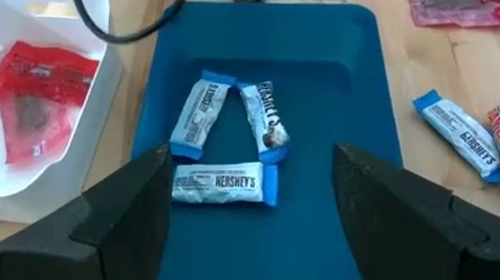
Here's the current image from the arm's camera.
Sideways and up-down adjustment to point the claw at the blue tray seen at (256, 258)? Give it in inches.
right: 1 inch / down: 7 inches

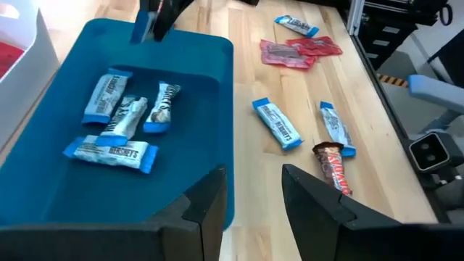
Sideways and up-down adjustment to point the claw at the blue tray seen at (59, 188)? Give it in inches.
left: 8 inches / down: 3 inches

